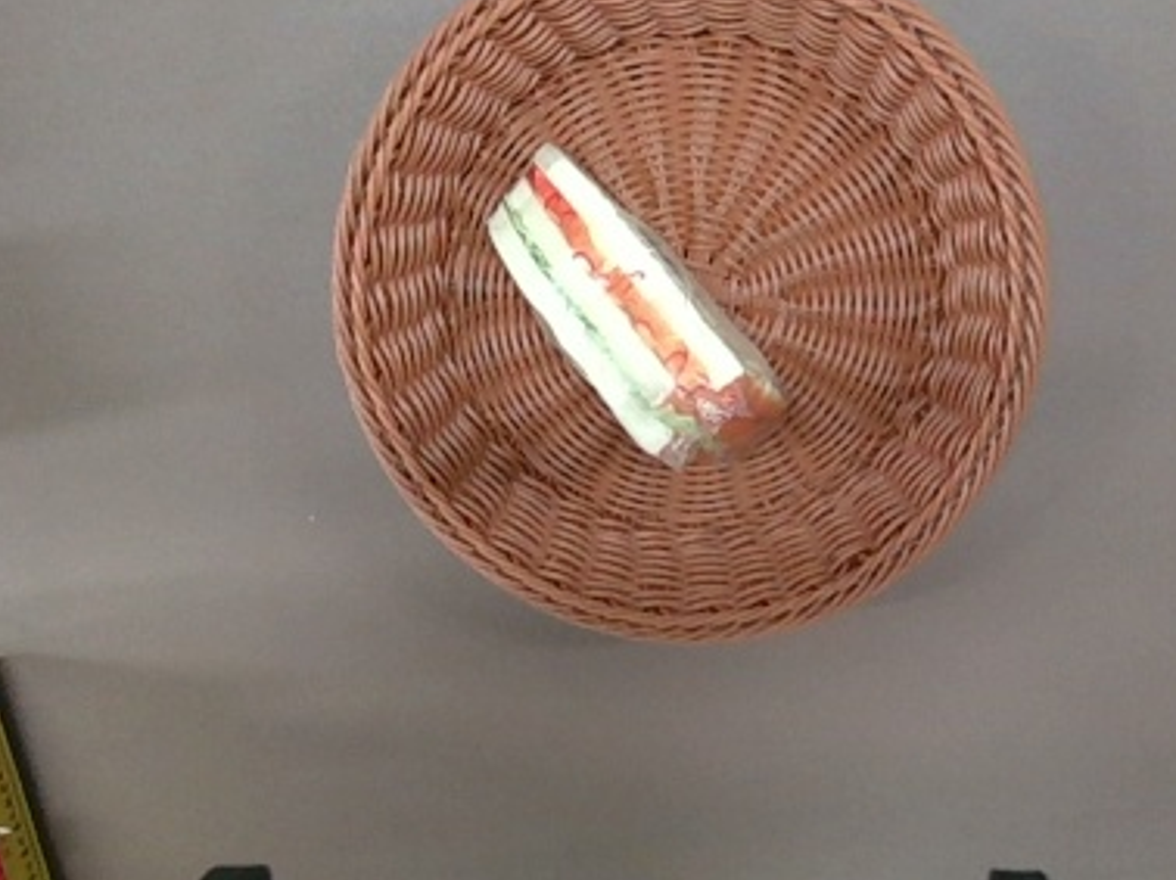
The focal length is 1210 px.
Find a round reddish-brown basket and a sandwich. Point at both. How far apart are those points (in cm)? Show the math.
Round reddish-brown basket: at (913, 421), depth ≈ 54.2 cm
Sandwich: at (639, 306), depth ≈ 45.0 cm
Gap across the image ≈ 12.2 cm
Depth gap = 54.2 − 45.0 = 9.2 cm
Distance = √(gap across the image² + depth gap²) = √(12.2² + 9.2²) = 15.3 cm
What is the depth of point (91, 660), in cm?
59.2
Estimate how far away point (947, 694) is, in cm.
60.2
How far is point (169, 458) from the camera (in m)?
0.565
